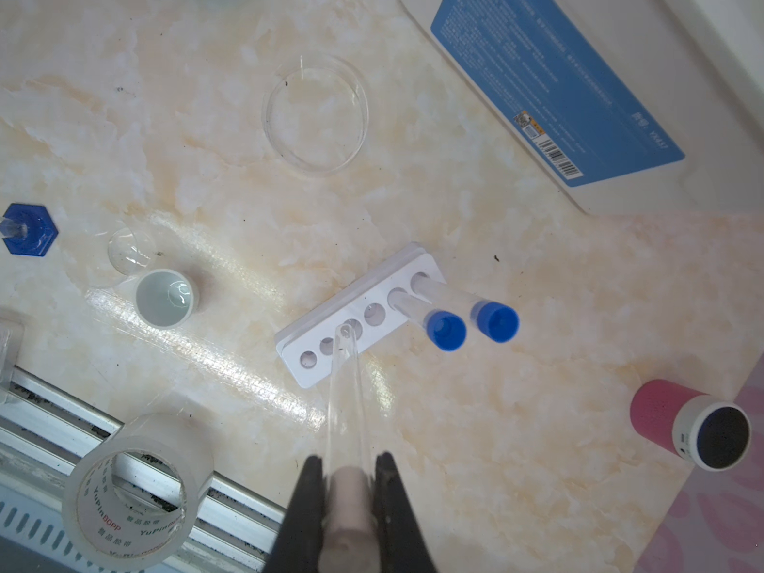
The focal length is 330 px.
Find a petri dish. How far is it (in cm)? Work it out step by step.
Pixel: (314, 115)
Edge pixels: (267, 91), (365, 134)
Span in the image = sqrt((365 - 267)^2 + (134 - 91)^2) = 107 px
Physical span: about 9.2 cm
Depth = focal length * physical span / span in the image = 330 * 9.2 / 107 = 28.4 cm
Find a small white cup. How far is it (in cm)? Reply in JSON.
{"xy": [165, 291], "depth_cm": 26.4}
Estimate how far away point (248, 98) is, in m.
0.282
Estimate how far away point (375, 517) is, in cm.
7.4
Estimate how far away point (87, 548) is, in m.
0.247
